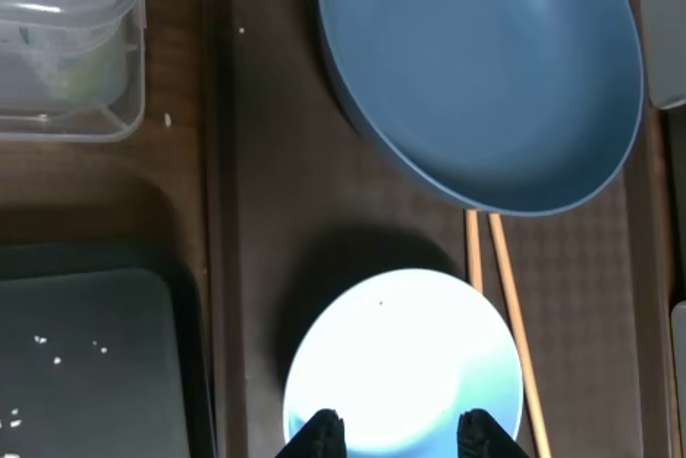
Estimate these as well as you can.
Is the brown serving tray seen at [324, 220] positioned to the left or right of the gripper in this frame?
left
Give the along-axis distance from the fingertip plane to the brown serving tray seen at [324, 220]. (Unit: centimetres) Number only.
16.4
